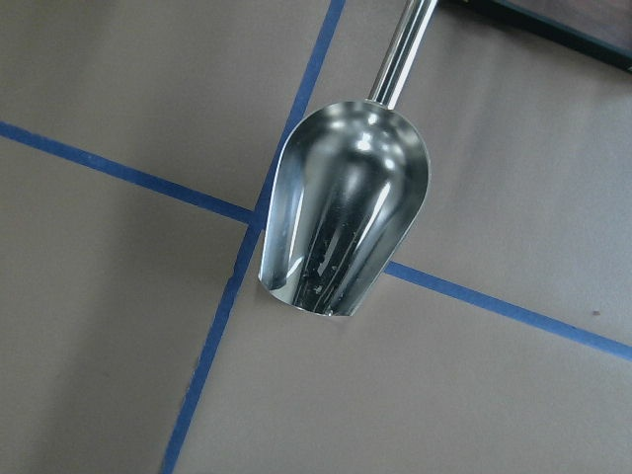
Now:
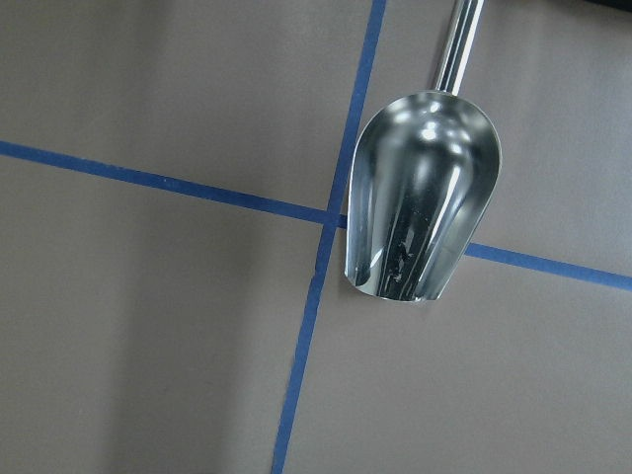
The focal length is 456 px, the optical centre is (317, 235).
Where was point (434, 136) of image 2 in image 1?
[369, 148]
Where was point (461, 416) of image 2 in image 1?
[366, 443]
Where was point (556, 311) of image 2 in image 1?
[476, 345]
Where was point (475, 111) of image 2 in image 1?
[408, 127]
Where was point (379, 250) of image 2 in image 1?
[299, 257]
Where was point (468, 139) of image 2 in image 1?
[401, 156]
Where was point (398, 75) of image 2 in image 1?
[345, 84]
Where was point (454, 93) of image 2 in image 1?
[390, 106]
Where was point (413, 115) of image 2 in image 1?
[349, 123]
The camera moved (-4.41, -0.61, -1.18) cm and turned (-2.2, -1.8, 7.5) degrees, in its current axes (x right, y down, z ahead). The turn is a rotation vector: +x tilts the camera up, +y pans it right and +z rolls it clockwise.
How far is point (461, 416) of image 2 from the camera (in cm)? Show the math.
Same point in image 1: (366, 443)
Lens distortion: small
Corrected for the turn = (366, 443) rotated by (2.2, 1.8, -7.5) degrees = (405, 414)
Shift in x = 405 - 461 = -56 px
Pixels from centre = 405 - 317 = 88 px
Depth = (focal length * move right - pixels from centre * move ahead) / shift = (456 * (-4.41) - 88 * (-1.18)) / (-56) = (-2010.96 - (-103.84)) / (-56) = -1907.12 / (-56) = 34.1 cm
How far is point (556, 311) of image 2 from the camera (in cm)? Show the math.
Same point in image 1: (476, 345)
Lens distortion: small
Corrected for the turn = (476, 345) rotated by (2.2, 1.8, -7.5) degrees = (503, 305)
Shift in x = 503 - 556 = -53 px
Pixels from centre = 503 - 317 = 186 px
Depth = (focal length * move right - pixels from centre * move ahead) / shift = (456 * (-4.41) - 186 * (-1.18)) / (-53) = (-2010.96 - (-219.48)) / (-53) = -1791.48 / (-53) = 33.8 cm
